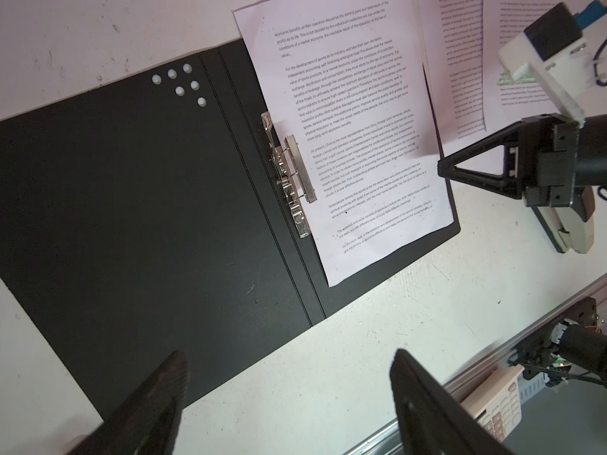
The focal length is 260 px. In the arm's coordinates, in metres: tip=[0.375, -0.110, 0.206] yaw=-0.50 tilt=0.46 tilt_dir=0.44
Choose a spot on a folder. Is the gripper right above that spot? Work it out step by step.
Folder: at (122, 198)
Where the gripper would land: (231, 256)
Error right in the image ≈ -0.101 m
Error up in the image ≈ 0.060 m
Image right, in the arm's axes = (cos(yaw), sin(yaw)) = (cos(-0.50), sin(-0.50)) = (0.878, -0.479)
Image up, in the arm's axes = (-sin(yaw), cos(yaw)) = (0.479, 0.878)
Move = error right · image right + error up · image up = -0.101 · (0.878, -0.479) + 0.060 · (0.479, 0.878) = (-0.060, 0.101) m
Target = tip + move = (0.375, -0.110) + (-0.060, 0.101) = (0.315, -0.009) m
Length of the move = √((-0.060)² + 0.101²) = 0.117 m
Lined up (within 0.02 m)? 0.117 ≥ 0.02, so no
